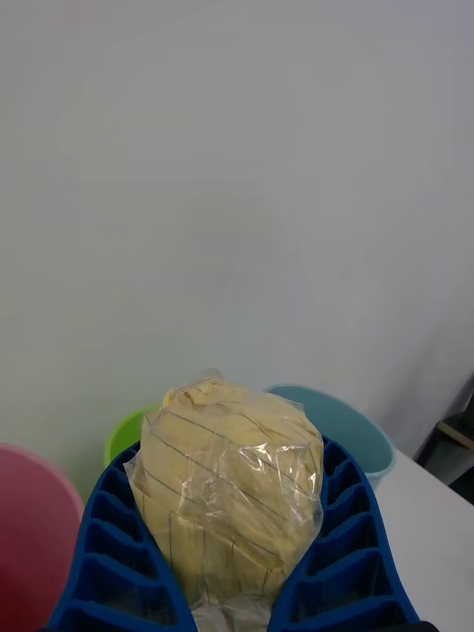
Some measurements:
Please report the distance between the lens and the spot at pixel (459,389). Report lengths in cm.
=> 139.4 centimetres
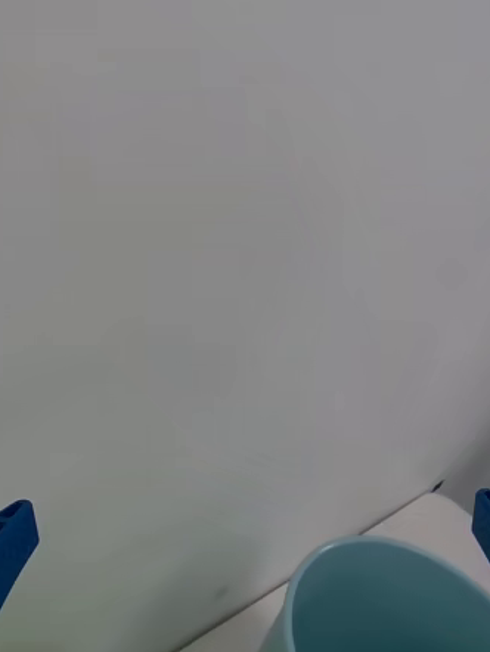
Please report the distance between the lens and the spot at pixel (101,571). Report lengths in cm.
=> 34.5 centimetres
